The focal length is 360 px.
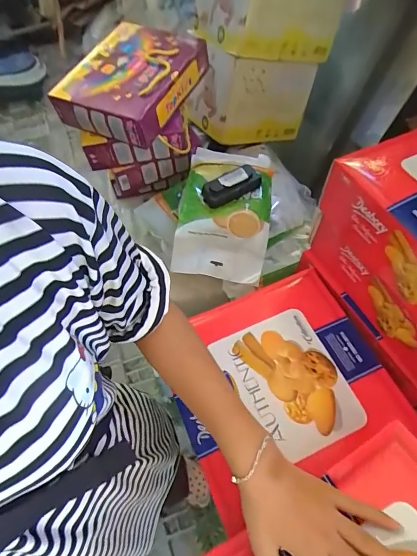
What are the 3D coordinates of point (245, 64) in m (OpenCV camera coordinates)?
(0.077, -0.443, 0.750)

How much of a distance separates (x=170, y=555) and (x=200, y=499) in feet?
0.57

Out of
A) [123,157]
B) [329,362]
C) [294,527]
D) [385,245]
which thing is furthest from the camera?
[123,157]

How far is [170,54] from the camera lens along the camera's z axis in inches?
25.65

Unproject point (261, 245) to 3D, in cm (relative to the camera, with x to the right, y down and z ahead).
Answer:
(9.3, -5.7, 63.7)

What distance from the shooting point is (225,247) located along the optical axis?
2.089 feet

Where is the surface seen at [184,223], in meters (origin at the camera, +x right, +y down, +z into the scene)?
(-0.042, -0.096, 0.631)

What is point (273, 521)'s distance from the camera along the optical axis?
0.33 m

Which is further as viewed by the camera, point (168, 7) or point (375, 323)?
point (168, 7)

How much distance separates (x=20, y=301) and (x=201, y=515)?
48.54 inches

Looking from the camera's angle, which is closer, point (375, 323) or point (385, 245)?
point (385, 245)

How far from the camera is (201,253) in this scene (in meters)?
0.63

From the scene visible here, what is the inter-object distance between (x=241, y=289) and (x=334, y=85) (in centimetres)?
62.7

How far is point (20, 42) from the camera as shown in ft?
6.73

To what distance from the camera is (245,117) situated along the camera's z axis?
2.867 feet

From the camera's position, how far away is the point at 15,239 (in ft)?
0.63

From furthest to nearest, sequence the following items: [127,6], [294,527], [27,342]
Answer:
[127,6]
[294,527]
[27,342]

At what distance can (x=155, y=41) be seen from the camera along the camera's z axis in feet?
2.21

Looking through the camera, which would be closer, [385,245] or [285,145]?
[385,245]

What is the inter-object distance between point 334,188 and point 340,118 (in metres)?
0.64

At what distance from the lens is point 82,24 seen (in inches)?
47.67

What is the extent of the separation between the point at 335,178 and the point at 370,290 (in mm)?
158

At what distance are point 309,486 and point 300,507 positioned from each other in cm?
2.3
